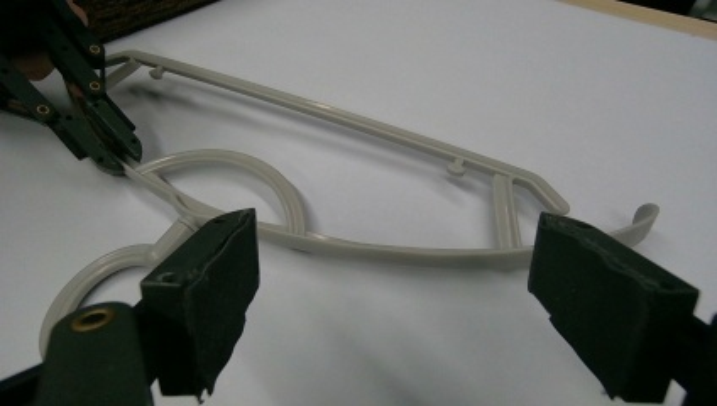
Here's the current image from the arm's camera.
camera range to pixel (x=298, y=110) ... 26.8 centimeters
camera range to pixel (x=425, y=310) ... 16.9 centimeters
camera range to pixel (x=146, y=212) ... 21.7 centimeters
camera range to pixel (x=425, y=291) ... 17.5 centimeters
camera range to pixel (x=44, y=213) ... 22.1 centimeters
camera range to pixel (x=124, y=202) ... 22.3 centimeters
